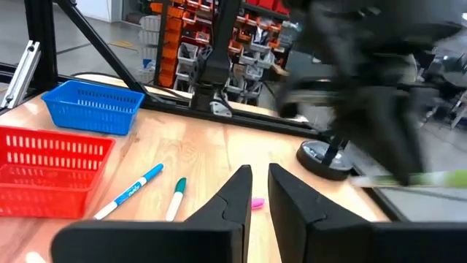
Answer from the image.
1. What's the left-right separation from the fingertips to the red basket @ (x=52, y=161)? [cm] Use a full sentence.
To be in line with the red basket @ (x=52, y=161), the fingertips should slide 27.0 centimetres to the left.
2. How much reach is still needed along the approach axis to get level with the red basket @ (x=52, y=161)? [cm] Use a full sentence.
Along the tool axis, the red basket @ (x=52, y=161) sits beyond the tool tip by 19.9 centimetres.
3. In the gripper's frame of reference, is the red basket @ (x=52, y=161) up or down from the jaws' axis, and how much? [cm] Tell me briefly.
Move the gripper 10.0 centimetres down.
